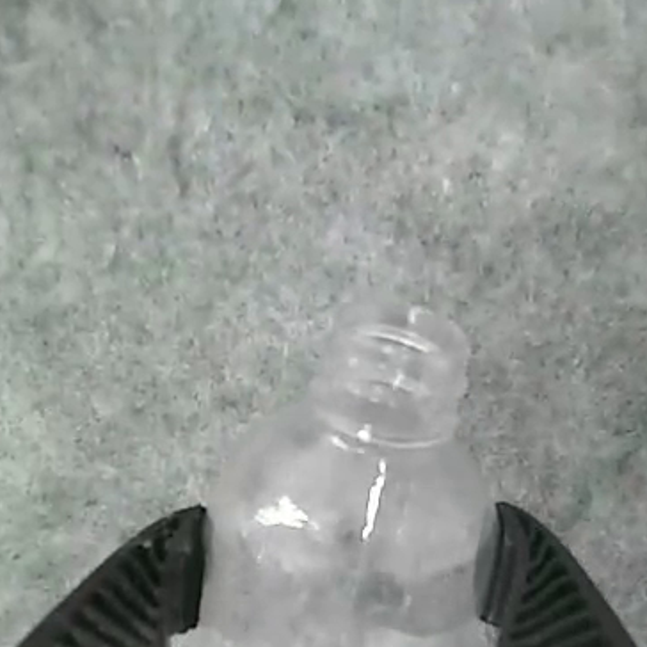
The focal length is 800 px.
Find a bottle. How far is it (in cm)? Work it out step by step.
Pixel: (329, 646)
Edges: (209, 557), (472, 587)
Size in pixels = √((472 − 209)² + (587 − 557)²) = 265 px
Real size ≈ 4.2 cm
Depth = focal length × real size / size in pixels = 800 × 4.2 / 265 = 12.7 cm
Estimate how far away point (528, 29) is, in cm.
15.1
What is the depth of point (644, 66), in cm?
15.1
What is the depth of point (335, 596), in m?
0.129
